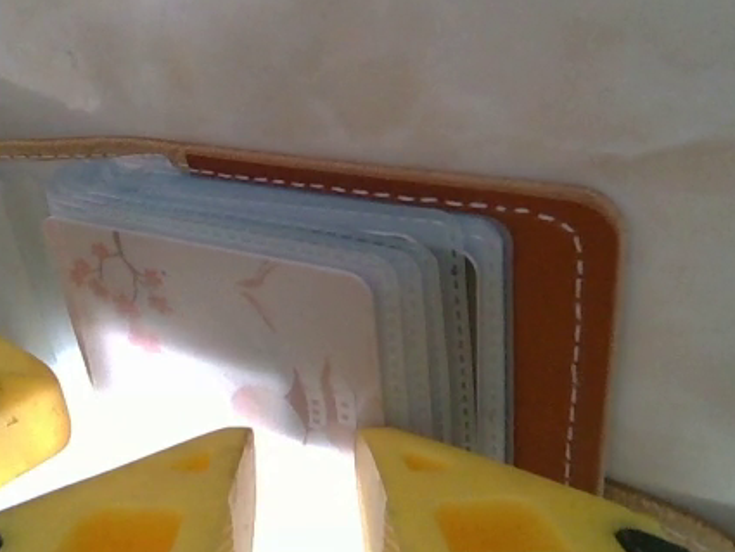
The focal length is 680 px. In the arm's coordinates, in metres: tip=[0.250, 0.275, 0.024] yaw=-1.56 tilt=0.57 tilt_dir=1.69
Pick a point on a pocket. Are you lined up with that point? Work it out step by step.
Pocket: pixel (220, 315)
Where the gripper would land: (314, 453)
Error right in the image ≈ -0.015 m
Error up in the image ≈ 0.018 m
Image right, in the arm's axes = (cos(yaw), sin(yaw)) = (cos(-1.56), sin(-1.56)) = (0.011, -1.000)
Image up, in the arm's axes = (-sin(yaw), cos(yaw)) = (1.000, 0.011)
Move = error right · image right + error up · image up = -0.015 · (0.011, -1.000) + 0.018 · (1.000, 0.011) = (0.018, 0.015) m
Goal = tip + move = (0.250, 0.275) + (0.018, 0.015) = (0.268, 0.290) m
Distance to move = √(0.018² + 0.015²) = 0.023 m
Lined up (within 0.02 m)? 0.023 ≥ 0.02, so no
